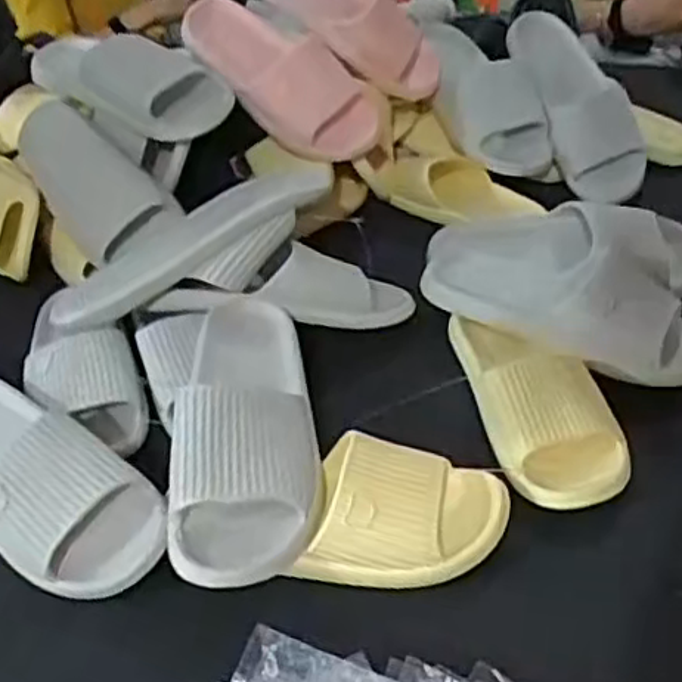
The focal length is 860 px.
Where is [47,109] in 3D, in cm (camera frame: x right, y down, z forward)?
(-36.5, -28.8, 108.0)

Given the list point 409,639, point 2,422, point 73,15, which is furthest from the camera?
point 73,15

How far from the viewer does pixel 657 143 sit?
108.0 centimetres

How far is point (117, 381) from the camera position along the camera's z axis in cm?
79.6

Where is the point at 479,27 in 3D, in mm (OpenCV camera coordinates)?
(195, -442, 1208)

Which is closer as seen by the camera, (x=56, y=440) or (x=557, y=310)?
(x=56, y=440)

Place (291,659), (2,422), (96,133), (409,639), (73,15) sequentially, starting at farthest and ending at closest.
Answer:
(73,15) > (96,133) > (2,422) > (409,639) > (291,659)

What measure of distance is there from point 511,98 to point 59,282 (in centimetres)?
58.7

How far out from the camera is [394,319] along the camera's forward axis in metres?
0.86

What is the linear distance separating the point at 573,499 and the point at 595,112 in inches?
22.93

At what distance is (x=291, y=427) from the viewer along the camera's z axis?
70.2cm

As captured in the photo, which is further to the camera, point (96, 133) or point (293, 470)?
point (96, 133)

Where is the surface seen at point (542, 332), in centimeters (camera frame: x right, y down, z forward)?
(18.7, -0.8, 79.6)

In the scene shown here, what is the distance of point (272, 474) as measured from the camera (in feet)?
2.17

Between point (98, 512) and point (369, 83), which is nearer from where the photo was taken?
point (98, 512)

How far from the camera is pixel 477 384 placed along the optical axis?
763mm

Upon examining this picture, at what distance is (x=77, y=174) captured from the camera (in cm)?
103.9

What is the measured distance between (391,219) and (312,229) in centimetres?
20.0

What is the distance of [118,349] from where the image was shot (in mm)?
808

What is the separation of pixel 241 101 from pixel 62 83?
0.22 m

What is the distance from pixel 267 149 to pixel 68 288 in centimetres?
29.1

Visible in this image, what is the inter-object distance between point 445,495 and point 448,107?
0.60 metres

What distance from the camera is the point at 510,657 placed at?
2.113ft
